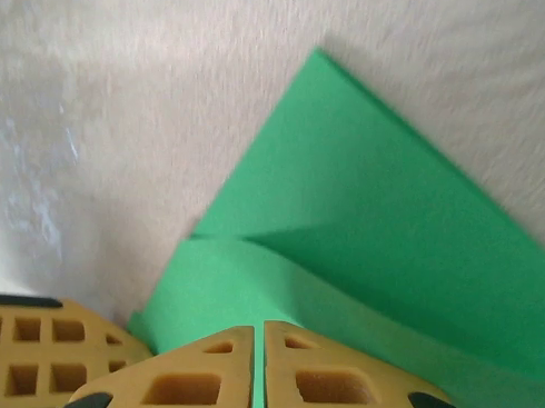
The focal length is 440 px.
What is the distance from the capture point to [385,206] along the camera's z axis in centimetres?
8.4

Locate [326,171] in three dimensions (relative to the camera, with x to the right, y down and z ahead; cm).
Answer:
(1.1, -0.7, 8.9)

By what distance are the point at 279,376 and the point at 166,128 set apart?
7.0cm

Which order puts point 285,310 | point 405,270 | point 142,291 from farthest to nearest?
point 142,291 → point 285,310 → point 405,270

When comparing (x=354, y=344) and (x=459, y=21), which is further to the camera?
(x=354, y=344)

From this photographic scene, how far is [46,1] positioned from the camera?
12.4 cm

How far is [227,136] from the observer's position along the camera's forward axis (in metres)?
0.10

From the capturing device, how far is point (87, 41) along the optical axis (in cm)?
11.9

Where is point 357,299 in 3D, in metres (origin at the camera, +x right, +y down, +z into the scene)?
(0.018, 0.020, 0.093)

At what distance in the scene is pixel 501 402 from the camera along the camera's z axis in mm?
82

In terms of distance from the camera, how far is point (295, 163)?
0.306 ft

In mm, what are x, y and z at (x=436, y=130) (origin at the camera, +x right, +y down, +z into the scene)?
(29, -13, 77)

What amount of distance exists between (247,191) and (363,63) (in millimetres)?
40

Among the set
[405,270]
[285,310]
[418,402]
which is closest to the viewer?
[418,402]

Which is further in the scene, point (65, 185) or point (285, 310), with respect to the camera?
point (65, 185)

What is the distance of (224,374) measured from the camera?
2.80 inches

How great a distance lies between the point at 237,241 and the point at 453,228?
5.1cm

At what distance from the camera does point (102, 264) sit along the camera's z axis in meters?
0.15

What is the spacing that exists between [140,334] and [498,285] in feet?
0.38

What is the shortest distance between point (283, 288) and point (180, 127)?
4.7 cm

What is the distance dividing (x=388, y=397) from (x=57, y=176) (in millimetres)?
131

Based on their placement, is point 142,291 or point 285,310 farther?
point 142,291

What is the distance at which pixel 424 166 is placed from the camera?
78 mm
